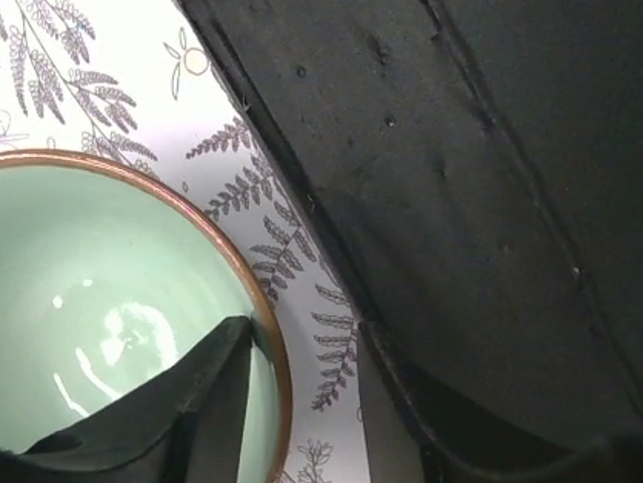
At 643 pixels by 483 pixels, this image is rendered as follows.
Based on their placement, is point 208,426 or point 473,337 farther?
point 473,337

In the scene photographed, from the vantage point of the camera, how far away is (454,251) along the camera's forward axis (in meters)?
0.195

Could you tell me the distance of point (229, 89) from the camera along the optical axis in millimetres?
196

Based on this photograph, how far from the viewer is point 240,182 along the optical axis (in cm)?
19.9

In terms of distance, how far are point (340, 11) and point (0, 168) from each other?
0.358ft

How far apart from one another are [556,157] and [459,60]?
4.2 cm

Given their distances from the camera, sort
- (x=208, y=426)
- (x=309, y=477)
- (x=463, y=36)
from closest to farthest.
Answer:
(x=208, y=426)
(x=463, y=36)
(x=309, y=477)

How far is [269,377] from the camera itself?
6.68 inches

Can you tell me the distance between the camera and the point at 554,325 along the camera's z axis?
19.4 cm

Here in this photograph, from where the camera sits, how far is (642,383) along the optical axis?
7.62 inches

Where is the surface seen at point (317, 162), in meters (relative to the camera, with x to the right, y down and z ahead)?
(-0.001, -0.025, 0.196)

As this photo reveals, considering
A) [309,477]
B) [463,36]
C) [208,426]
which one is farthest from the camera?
[309,477]

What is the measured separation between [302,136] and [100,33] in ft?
0.246

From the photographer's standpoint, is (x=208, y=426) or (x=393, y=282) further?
(x=393, y=282)

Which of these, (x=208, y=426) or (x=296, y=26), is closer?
(x=208, y=426)

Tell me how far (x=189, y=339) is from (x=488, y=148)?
0.113m

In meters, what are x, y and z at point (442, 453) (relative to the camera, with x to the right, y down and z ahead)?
(0.014, 0.024, 0.069)

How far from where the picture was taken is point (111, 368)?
19.6 centimetres

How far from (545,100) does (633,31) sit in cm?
3.1

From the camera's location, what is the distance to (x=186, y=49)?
0.640 feet

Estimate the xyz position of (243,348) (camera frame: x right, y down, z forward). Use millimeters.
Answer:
(-17, 23, 131)

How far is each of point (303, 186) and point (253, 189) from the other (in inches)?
0.67

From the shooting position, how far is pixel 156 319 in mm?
194
